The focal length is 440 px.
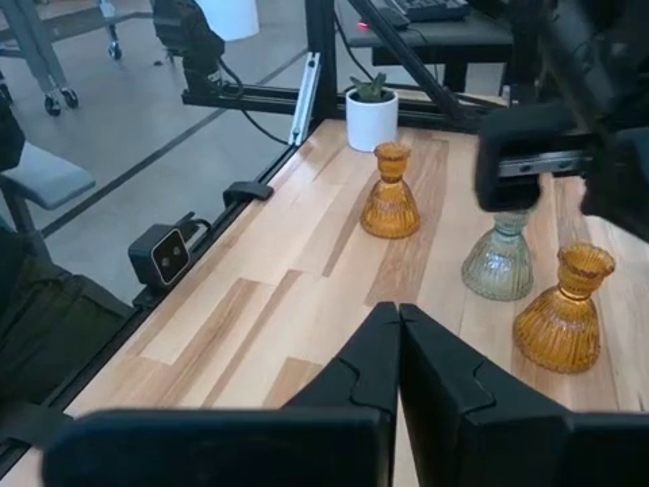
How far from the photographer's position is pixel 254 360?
0.359 metres

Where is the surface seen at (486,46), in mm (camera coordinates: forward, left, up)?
(898, -337, 410)

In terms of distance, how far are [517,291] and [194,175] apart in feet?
6.614

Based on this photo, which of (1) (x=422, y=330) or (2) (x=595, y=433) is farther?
(1) (x=422, y=330)

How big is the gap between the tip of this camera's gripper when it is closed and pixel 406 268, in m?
0.334

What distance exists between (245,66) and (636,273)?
320.1cm

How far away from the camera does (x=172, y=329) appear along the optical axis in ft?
1.284

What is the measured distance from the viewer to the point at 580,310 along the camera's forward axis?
31.7cm

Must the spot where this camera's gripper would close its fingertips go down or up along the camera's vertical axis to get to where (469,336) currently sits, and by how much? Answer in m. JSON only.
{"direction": "down", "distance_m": 0.059}

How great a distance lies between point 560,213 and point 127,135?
2.580m

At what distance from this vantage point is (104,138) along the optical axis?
2.586 metres

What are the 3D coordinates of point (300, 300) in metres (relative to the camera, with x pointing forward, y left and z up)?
(0.409, 0.021, -0.053)

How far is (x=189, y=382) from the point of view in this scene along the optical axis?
13.67 inches

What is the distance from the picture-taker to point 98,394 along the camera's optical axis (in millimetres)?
344

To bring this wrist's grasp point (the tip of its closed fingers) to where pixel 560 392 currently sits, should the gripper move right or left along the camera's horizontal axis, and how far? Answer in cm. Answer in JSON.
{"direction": "right", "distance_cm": 15.8}

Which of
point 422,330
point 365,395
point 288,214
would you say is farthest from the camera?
point 288,214

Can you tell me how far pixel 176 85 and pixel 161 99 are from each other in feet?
0.805

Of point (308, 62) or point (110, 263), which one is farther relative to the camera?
point (110, 263)

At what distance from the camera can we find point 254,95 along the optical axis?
2.574ft

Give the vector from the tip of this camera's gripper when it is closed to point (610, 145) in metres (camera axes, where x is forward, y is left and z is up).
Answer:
(0.090, -0.116, 0.065)

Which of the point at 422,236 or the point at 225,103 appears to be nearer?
the point at 422,236

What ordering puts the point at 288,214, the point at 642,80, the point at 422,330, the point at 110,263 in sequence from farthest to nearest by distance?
1. the point at 110,263
2. the point at 288,214
3. the point at 642,80
4. the point at 422,330

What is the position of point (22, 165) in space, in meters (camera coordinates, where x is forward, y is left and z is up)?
(0.609, 0.397, 0.102)

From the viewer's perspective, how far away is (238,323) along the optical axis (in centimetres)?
39.1

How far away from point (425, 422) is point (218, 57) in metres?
0.806

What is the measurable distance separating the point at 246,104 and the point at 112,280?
43.97 inches

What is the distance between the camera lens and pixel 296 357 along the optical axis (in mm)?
359
